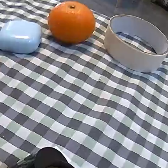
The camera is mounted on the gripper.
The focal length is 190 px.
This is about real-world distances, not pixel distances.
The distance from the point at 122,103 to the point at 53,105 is 6.7 centimeters.
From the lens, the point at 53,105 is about 16.3 centimeters away.
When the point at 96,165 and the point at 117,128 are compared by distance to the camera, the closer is the point at 96,165.
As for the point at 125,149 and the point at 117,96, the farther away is the point at 117,96.
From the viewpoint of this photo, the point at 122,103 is 18.1 centimeters away.
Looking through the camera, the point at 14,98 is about 15.8 centimeters away.
